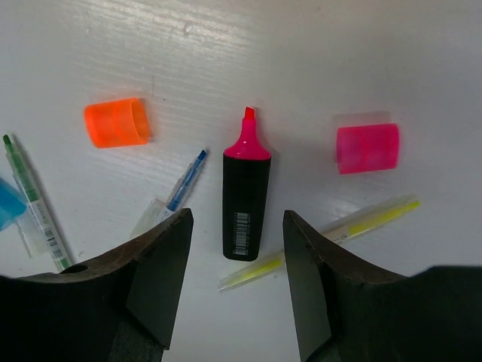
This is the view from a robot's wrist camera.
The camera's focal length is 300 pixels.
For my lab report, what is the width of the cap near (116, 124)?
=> Maybe 3.4 centimeters.
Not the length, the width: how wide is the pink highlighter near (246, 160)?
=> 2.6 centimeters or so.
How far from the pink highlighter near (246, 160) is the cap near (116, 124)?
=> About 7.6 centimeters, straight-line.
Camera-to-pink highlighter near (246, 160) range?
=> The pink highlighter near (246, 160) sits about 16.4 centimeters away.
